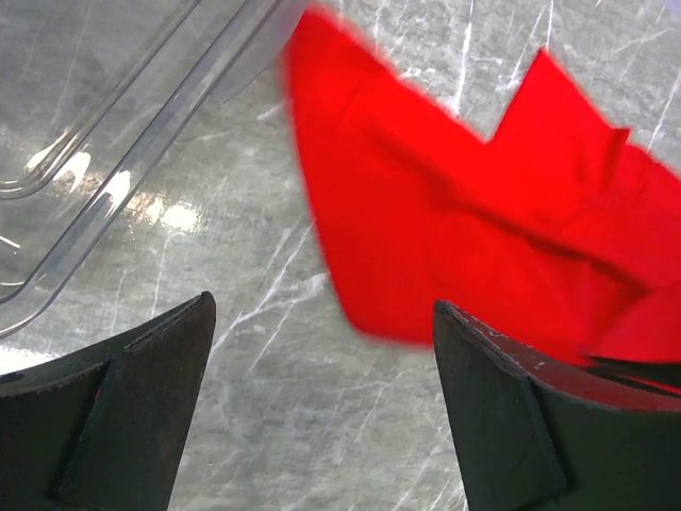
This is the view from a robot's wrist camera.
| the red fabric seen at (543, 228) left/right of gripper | right |
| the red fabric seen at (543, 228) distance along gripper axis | 19.1 cm |
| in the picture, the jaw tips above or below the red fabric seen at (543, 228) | below |
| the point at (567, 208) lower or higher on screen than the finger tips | higher |
